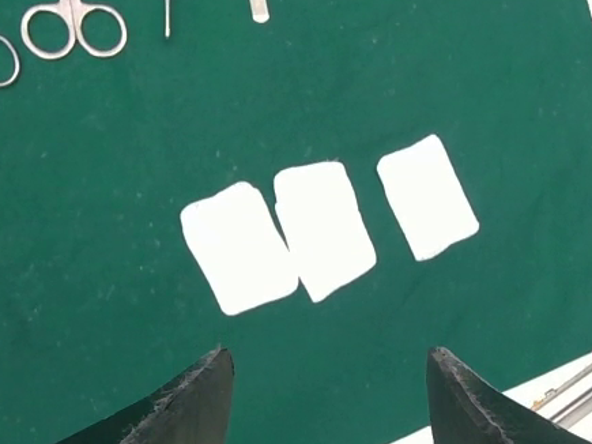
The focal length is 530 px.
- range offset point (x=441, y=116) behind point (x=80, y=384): 4.6 centimeters
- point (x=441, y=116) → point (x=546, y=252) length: 11.6 centimeters
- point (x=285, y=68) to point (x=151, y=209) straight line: 11.4 centimeters
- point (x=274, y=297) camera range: 31.2 centimeters
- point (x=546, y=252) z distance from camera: 34.2 centimeters
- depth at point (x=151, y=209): 30.8 centimeters
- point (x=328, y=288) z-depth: 31.8 centimeters
